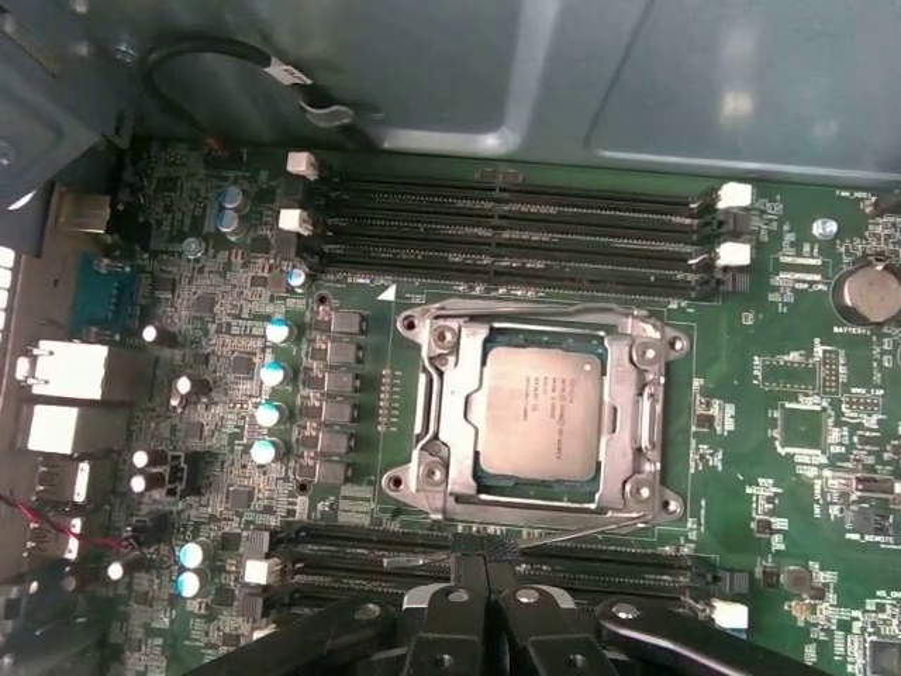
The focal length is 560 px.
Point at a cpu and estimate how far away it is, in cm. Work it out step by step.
Position in the image: (542, 409)
Opposite edges: (466, 409), (600, 418)
Size in pixels = √((600 - 466)² + (418 - 409)²) = 134 px
Physical size ≈ 4.5 cm
Depth = focal length · physical size / size in pixels = 560 · 4.5 / 134 = 18.8 cm
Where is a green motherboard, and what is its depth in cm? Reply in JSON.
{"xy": [789, 424], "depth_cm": 19.5}
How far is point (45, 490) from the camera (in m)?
0.181
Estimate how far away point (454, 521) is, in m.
0.193
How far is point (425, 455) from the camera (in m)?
0.190
